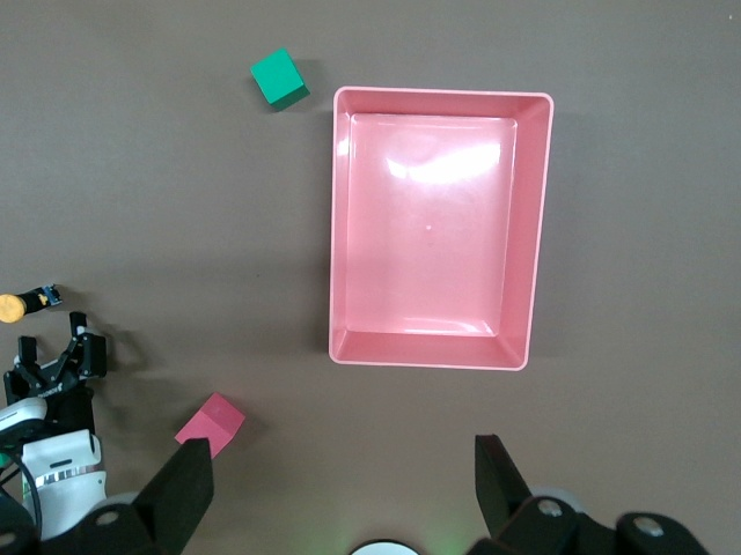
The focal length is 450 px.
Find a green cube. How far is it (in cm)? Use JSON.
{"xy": [276, 74], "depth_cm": 53.3}
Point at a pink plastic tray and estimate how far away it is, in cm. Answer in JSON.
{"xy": [438, 184], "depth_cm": 59.9}
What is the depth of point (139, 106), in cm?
58.9
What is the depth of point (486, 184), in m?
0.597
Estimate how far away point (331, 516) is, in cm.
70.1
